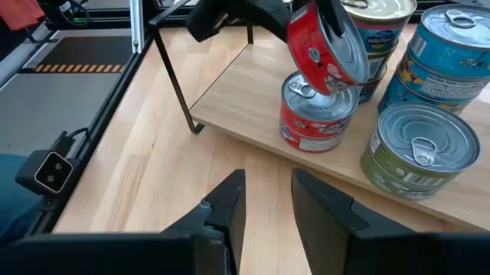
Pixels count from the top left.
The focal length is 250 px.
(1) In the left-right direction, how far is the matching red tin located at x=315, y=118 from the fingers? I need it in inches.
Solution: right: 2.6
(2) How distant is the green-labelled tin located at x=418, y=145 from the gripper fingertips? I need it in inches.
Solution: 7.8
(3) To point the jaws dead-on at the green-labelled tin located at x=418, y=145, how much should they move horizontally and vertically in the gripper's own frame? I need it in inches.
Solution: right: 6.1 and down: 1.3
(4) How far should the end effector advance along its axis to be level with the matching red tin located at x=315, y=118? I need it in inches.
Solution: 6.0
